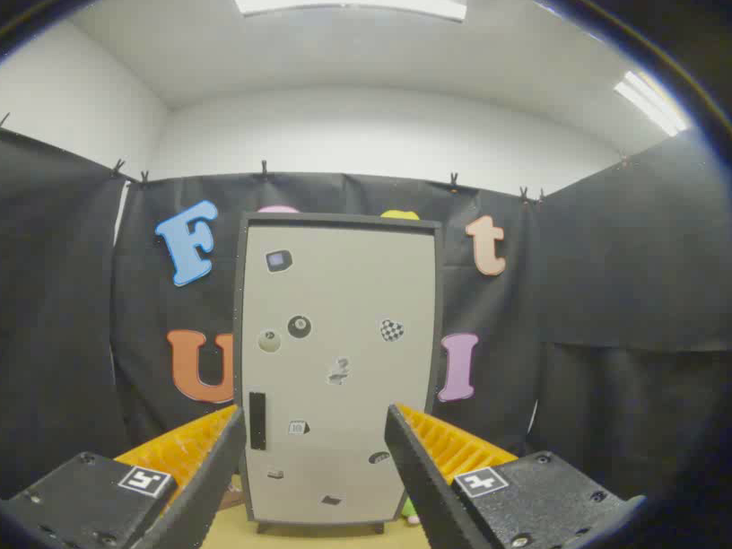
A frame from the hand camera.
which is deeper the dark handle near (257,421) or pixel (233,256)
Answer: Pixel (233,256)
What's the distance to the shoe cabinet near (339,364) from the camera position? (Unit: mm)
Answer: About 498 mm
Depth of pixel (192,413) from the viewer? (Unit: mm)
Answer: About 783 mm
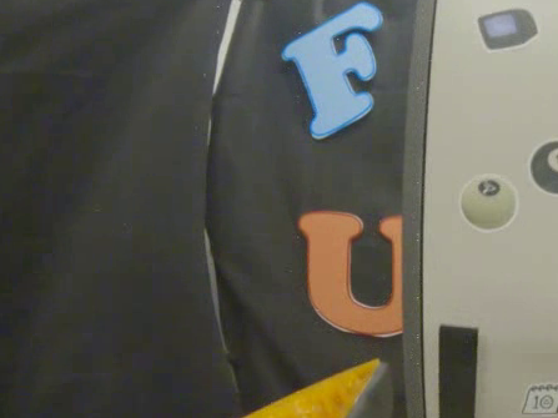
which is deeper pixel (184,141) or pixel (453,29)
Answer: Pixel (184,141)
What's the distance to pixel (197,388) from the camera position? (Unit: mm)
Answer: About 934 mm
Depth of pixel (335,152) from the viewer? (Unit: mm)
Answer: About 870 mm
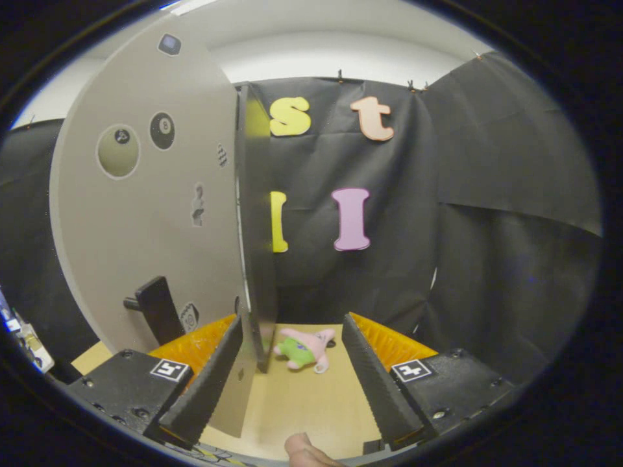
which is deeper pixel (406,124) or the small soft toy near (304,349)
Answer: Pixel (406,124)
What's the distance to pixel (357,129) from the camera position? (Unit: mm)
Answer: About 798 mm
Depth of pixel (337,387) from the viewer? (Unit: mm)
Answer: About 478 mm
